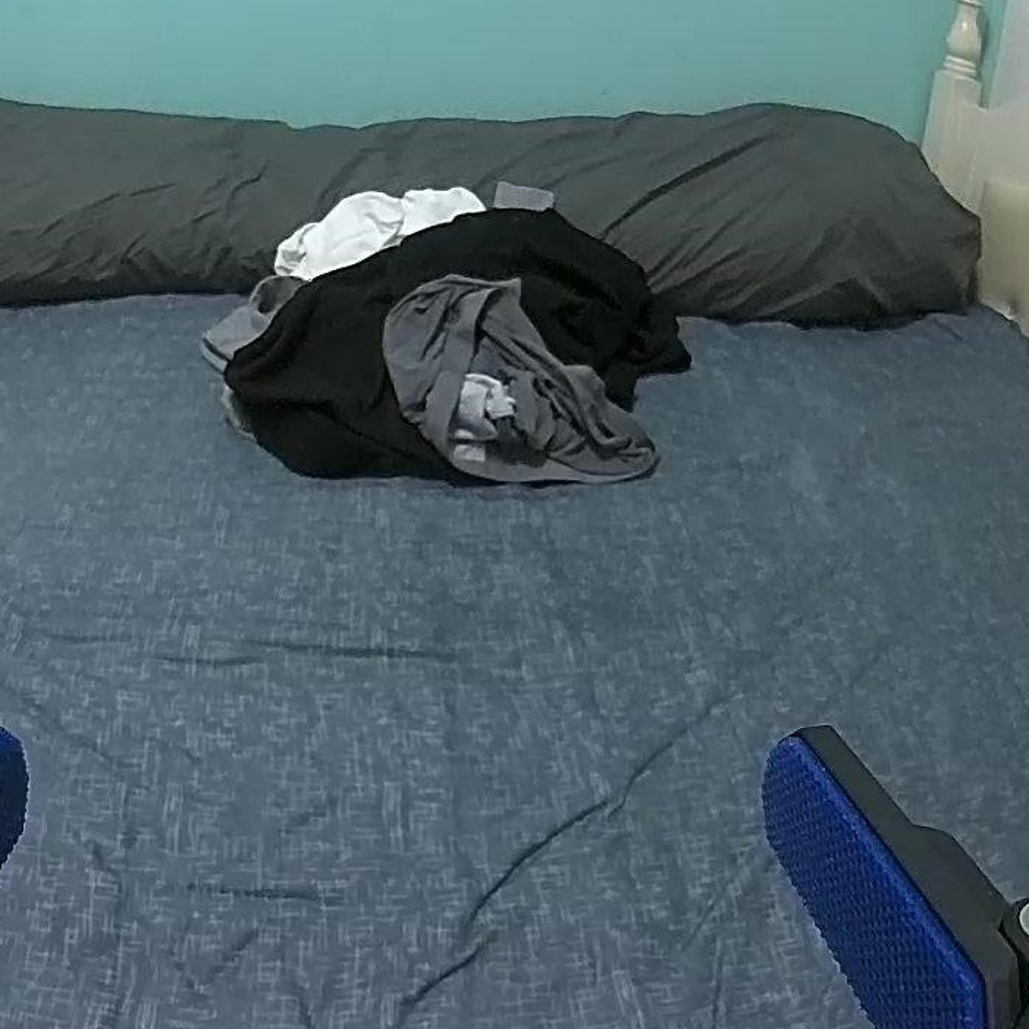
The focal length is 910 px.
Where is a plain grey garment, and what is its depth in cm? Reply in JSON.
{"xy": [449, 335], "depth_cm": 88.3}
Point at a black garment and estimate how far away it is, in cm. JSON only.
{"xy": [311, 380], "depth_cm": 86.3}
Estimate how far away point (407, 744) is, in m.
0.592
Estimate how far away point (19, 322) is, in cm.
104.4
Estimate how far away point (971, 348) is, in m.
1.117
